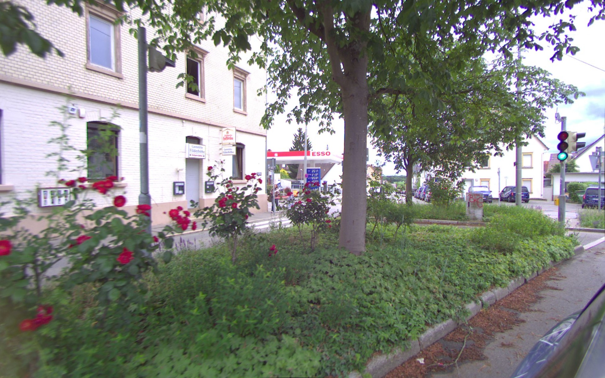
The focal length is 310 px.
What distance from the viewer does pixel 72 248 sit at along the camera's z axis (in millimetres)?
7865

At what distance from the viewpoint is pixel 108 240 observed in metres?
8.82

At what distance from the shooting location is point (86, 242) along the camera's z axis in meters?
8.53

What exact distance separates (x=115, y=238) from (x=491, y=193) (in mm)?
35308

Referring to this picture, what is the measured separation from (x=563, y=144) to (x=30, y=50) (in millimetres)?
11590

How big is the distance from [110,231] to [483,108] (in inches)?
435

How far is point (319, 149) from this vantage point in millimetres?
36909

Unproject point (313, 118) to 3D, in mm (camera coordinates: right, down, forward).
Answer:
(363, -1588, 7702)

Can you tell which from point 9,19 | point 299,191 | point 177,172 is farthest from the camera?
point 177,172

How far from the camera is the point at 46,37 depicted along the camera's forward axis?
151 cm

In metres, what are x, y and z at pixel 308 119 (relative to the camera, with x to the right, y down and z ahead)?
(0.24, -1.55, 7.59)

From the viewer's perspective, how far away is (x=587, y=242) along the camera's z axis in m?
7.99

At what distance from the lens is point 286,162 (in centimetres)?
4668

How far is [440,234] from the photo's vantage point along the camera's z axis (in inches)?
267

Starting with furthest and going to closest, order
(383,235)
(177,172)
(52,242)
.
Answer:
(177,172) → (52,242) → (383,235)

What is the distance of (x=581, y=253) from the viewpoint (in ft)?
22.7

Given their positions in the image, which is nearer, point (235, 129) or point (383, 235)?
point (383, 235)

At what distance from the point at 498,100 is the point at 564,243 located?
303cm

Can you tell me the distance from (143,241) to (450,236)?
8.14 meters

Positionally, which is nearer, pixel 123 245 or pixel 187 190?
pixel 123 245

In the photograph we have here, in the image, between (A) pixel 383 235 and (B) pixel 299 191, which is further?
(A) pixel 383 235

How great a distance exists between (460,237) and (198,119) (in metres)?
11.2

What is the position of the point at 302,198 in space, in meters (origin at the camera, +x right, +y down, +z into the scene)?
(0.08, 0.24, 5.84)
